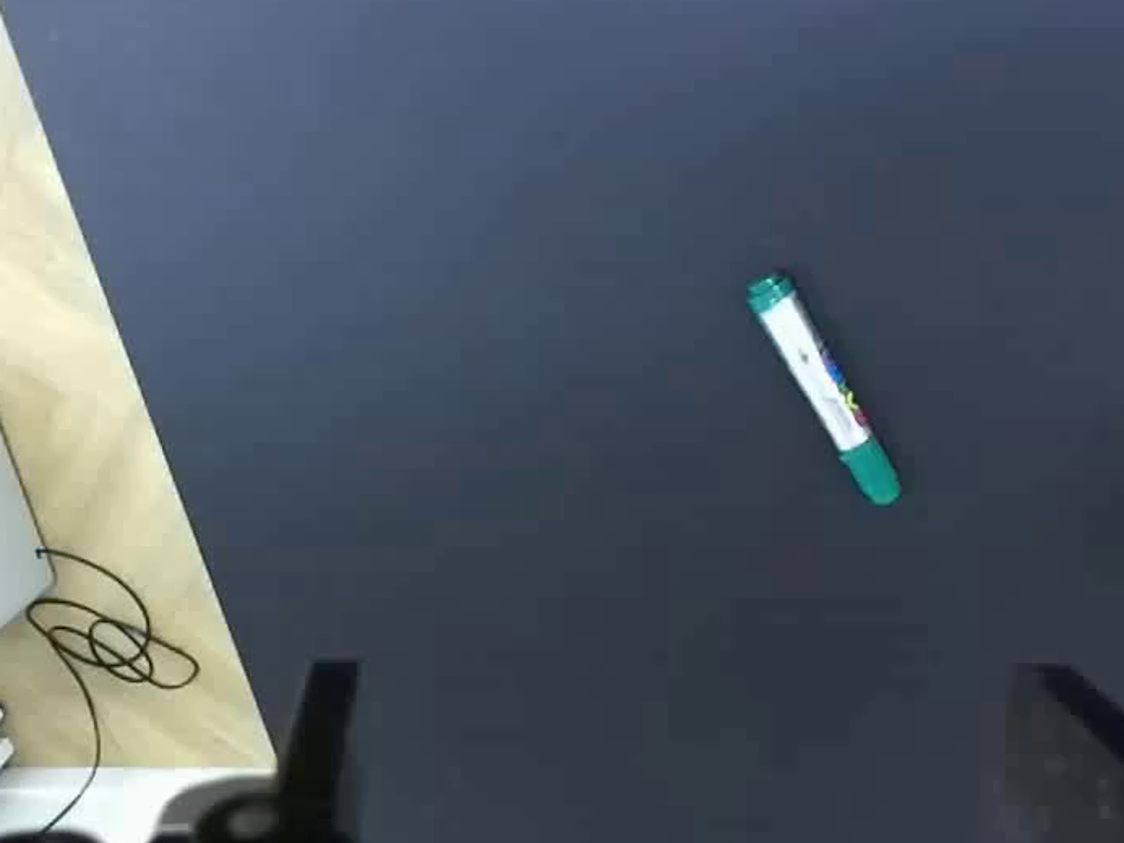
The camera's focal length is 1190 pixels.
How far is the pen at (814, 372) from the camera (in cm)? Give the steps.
Actual span ~ 12.1 cm
Edge pixels: (763, 278), (886, 505)
Span in the image = sqrt((886 - 763)**2 + (505 - 278)**2) = 258 px
Depth = focal length * actual span / span in the image = 1190 * 12.1 / 258 = 55.8 cm
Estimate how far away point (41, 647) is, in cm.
189.6
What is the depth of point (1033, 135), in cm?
47.5
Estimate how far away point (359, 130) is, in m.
0.550
